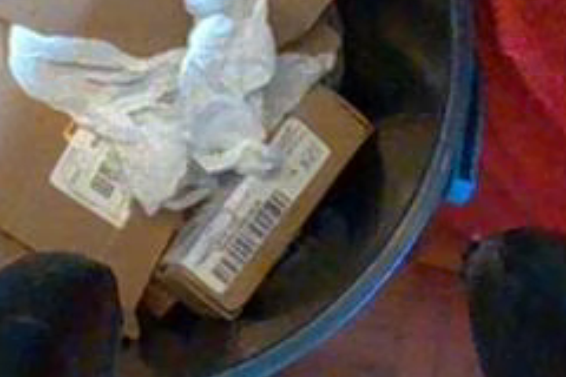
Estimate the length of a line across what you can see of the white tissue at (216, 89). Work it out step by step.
Actual size ~ 14.1 cm
Edge pixels: (78, 122), (333, 63)
Size in pixels = sqrt((333 - 78)**2 + (122 - 63)**2) = 262 px
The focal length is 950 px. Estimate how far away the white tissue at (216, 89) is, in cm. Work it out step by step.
Depth = focal length * actual size / size in pixels = 950 * 14.1 / 262 = 51.1 cm
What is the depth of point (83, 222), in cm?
52.3
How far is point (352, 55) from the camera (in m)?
0.505
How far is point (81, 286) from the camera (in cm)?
9.0
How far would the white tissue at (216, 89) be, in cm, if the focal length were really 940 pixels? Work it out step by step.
Depth = focal length * actual size / size in pixels = 940 * 14.1 / 262 = 50.6 cm
